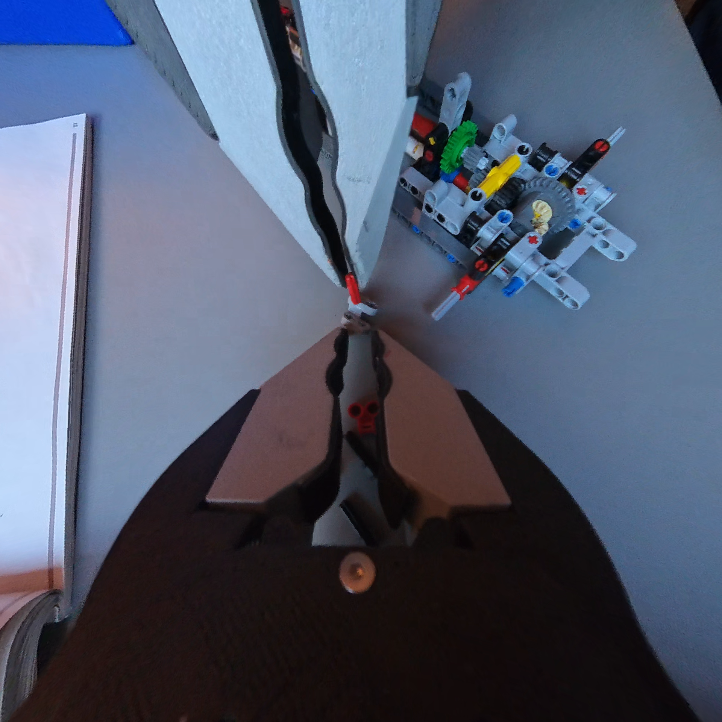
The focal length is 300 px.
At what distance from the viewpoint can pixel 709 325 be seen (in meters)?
0.148

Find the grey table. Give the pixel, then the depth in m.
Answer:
(164, 273), 0.167 m

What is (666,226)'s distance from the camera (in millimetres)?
159

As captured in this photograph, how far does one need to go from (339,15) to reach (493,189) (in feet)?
0.316

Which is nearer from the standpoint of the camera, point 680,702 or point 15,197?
point 680,702

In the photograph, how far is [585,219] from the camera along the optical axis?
14.5 cm

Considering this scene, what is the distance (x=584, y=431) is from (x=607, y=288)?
74mm

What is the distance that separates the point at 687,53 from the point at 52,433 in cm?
40.5

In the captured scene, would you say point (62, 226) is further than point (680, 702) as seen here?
Yes

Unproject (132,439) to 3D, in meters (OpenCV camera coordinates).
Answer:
(-0.114, 0.039, 0.151)

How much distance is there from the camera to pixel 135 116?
18.8 centimetres

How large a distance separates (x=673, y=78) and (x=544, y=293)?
0.511 feet

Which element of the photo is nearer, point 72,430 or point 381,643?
point 381,643

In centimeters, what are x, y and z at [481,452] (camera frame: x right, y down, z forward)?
(3.0, 2.3, 7.5)

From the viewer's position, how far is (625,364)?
14.7 centimetres

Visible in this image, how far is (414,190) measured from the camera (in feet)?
0.542

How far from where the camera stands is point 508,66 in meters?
0.182

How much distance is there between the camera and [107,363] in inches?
6.26
